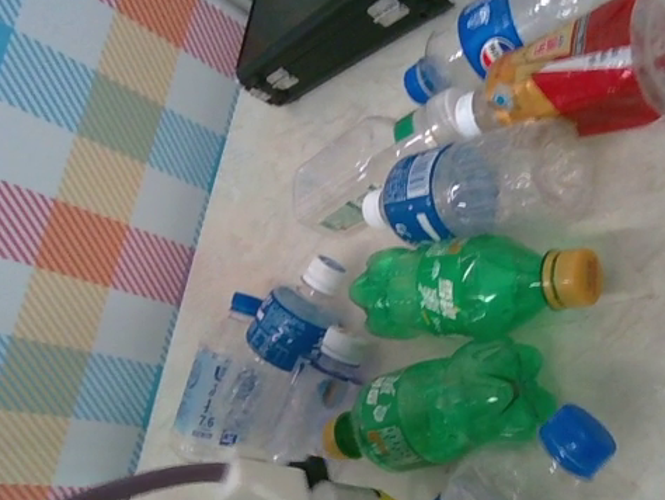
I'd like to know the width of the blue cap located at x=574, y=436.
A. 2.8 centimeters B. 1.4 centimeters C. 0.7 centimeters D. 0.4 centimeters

A. 2.8 centimeters

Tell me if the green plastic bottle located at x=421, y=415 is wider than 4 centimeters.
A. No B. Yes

B. Yes

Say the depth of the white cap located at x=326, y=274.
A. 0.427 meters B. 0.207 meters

A. 0.427 meters

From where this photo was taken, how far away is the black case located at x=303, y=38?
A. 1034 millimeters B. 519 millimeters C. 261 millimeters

B. 519 millimeters

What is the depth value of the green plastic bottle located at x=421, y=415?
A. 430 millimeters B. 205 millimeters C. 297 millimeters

C. 297 millimeters

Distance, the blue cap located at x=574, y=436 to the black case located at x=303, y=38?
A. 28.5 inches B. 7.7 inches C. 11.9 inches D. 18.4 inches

D. 18.4 inches

